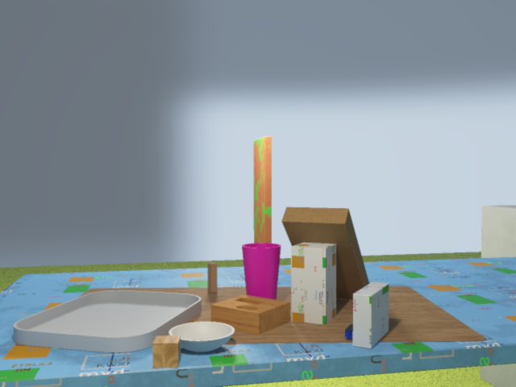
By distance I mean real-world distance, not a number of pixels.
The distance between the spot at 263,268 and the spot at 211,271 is 19.6 cm.
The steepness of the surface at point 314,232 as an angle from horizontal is 45 deg.
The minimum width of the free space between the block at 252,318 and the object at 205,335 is 4.6 cm.
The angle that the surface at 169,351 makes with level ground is 90 deg.
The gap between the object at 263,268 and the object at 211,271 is 13.4 cm.
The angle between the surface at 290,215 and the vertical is 45 deg.
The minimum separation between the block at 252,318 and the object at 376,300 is 12.9 cm.
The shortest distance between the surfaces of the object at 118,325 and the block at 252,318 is 4.4 cm.
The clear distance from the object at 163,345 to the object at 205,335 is 0.6 cm.
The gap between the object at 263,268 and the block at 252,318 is 1.3 cm.
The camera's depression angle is 2 deg.
